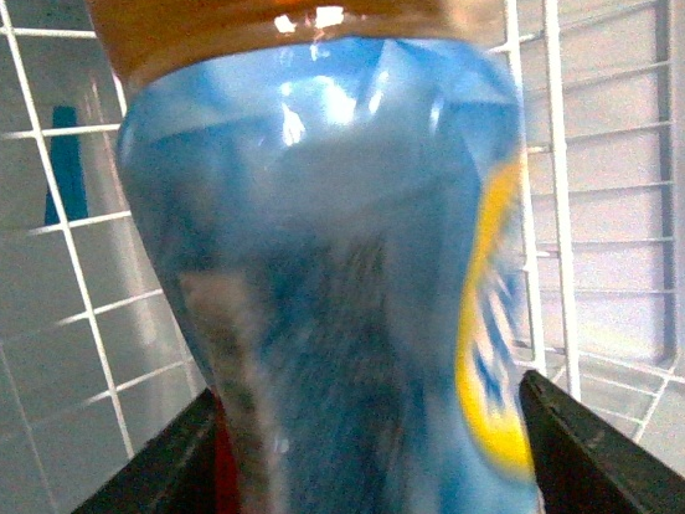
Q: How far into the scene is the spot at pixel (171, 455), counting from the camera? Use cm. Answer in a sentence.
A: The spot at pixel (171, 455) is at a depth of 7 cm.
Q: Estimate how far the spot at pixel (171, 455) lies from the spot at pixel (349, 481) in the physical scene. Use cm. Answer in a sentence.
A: From the spot at pixel (349, 481) to the spot at pixel (171, 455) it is 3 cm.
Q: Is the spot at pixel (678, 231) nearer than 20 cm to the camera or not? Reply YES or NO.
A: NO
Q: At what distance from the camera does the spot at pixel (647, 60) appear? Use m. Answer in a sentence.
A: The spot at pixel (647, 60) has a depth from the camera of 0.31 m.
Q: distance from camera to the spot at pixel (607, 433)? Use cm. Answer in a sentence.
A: Measured from the camera, the spot at pixel (607, 433) is 8 cm away.
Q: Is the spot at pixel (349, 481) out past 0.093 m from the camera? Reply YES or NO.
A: NO
